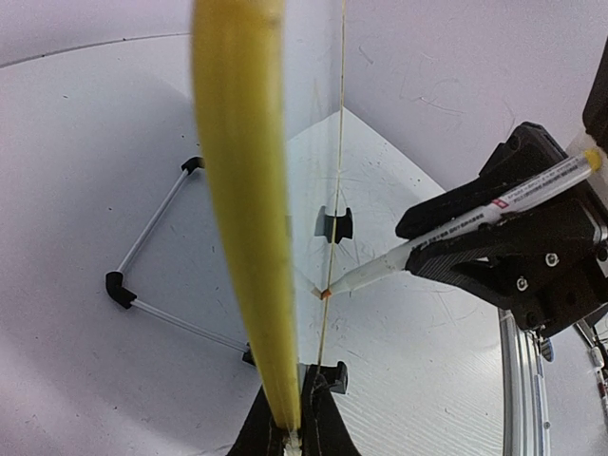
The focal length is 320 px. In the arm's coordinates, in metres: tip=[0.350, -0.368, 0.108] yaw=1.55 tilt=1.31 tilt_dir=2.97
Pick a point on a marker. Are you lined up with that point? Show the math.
Marker: pixel (573, 170)
Going straight down, the gripper lands at: (207, 430)
Offset right in the picture ~ 0.068 m
Offset up in the picture ~ 0.046 m
Picture right, in the arm's axes = (cos(yaw), sin(yaw)) = (cos(1.55), sin(1.55)) = (0.021, 1.000)
Picture up, in the arm's axes = (-sin(yaw), cos(yaw)) = (-1.000, 0.021)
Move = offset right * picture right + offset up * picture up = 0.068 * (0.021, 1.000) + 0.046 * (-1.000, 0.021) = (-0.045, 0.069) m
New position = tip + move = (0.350, -0.368) + (-0.045, 0.069) = (0.305, -0.299) m
Distance to move = sqrt((-0.045)**2 + 0.069**2) = 0.082 m
Lined up (within 0.02 m)? 0.082 >= 0.02, so no
